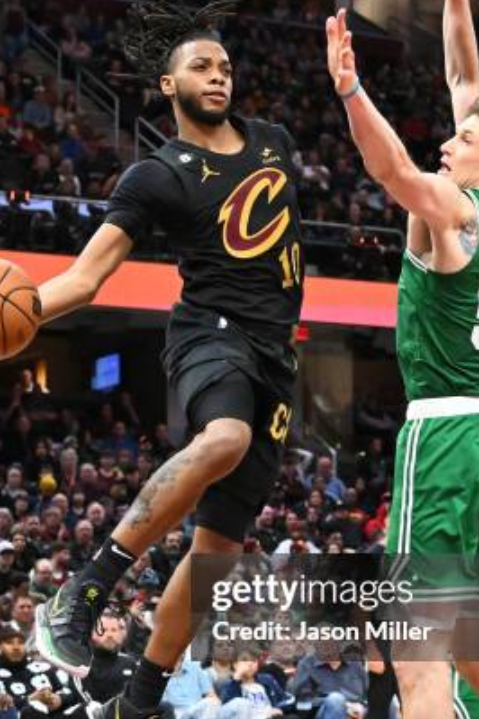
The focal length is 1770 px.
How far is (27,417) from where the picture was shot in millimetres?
22657

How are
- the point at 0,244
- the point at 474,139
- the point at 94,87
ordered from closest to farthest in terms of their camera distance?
1. the point at 474,139
2. the point at 0,244
3. the point at 94,87

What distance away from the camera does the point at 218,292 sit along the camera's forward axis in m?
6.12

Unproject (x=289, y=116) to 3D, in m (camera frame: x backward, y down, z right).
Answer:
(-28.18, -3.84, 0.78)

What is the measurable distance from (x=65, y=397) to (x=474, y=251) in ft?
64.3

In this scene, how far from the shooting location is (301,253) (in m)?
6.35

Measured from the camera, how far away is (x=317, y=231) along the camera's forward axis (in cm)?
2516

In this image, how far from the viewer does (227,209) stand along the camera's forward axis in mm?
6091

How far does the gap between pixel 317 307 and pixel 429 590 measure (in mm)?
18425

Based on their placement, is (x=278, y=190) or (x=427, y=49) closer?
(x=278, y=190)

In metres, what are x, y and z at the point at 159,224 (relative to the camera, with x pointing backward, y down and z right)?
(-6.15, -0.47, -0.28)

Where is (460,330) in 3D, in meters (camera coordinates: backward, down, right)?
(-5.56, -0.09, 0.69)

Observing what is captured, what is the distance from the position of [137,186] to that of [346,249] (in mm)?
18147

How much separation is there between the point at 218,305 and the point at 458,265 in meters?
1.00

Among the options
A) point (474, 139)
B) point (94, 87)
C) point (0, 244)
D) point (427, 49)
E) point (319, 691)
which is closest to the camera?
point (474, 139)

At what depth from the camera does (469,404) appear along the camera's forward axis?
5.58 meters

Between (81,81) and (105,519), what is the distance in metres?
11.0

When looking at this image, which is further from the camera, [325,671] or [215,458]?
[325,671]

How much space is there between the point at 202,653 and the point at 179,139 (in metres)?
8.33

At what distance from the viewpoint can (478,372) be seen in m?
5.61

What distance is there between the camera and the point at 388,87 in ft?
99.2

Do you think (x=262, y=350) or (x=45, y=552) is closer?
(x=262, y=350)

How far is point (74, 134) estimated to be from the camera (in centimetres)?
2479
